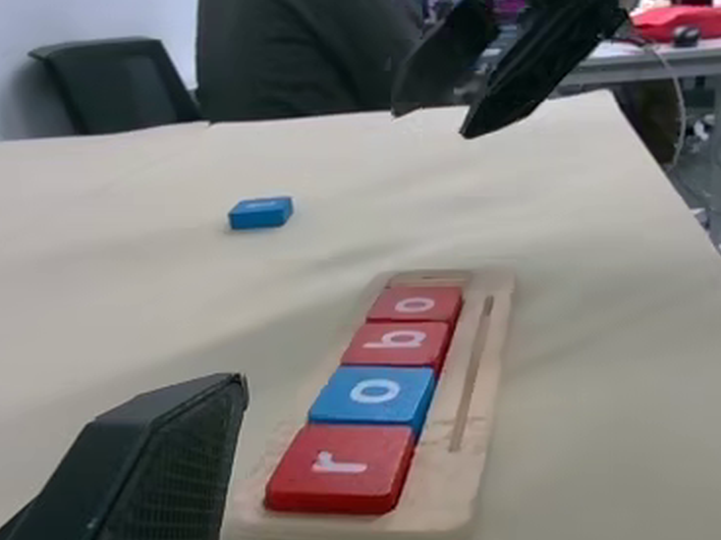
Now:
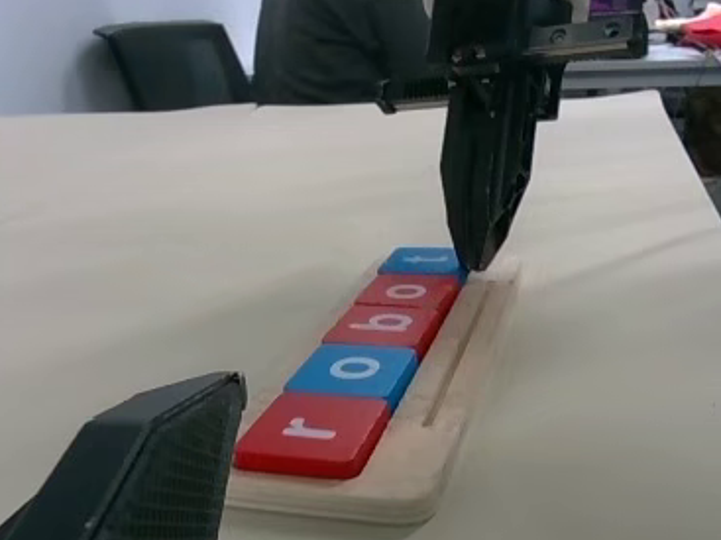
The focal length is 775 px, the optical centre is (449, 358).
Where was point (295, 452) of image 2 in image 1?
[329, 488]
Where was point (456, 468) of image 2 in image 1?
[488, 491]
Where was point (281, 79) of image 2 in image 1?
[226, 94]
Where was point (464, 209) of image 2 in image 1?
moved
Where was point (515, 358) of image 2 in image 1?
[522, 373]
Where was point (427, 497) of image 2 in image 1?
[464, 526]
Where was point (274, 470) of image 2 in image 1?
[307, 508]
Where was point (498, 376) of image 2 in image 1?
[509, 392]
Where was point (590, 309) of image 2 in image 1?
[586, 318]
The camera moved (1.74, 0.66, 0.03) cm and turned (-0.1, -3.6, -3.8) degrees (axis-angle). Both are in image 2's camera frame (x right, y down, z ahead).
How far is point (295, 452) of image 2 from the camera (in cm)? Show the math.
Same point in image 1: (329, 488)
Lens distortion: small
Without the rotation = (329, 488) rotated by (0.1, 3.6, 3.8) degrees = (370, 479)
Disparity in x = 370 - 295 = 75 px
Pixels from centre = 370 - 449 = -79 px
Depth = (focal length * move right - pixels from centre * move ahead) / disparity = (775 * 1.74 - (-79) * 0.03) / 75 = (1348.5 - (-2.37)) / 75 = 1350.87 / 75 = 18.0 cm
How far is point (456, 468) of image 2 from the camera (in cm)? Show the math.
Same point in image 1: (488, 491)
Lens distortion: small
Without the rotation = (488, 491) rotated by (0.1, 3.6, 3.8) degrees = (528, 494)
Disparity in x = 528 - 456 = 72 px
Pixels from centre = 528 - 449 = 79 px
Depth = (focal length * move right - pixels from centre * move ahead) / disparity = (775 * 1.74 - 79 * 0.03) / 72 = (1348.5 - 2.37) / 72 = 1346.13 / 72 = 18.7 cm
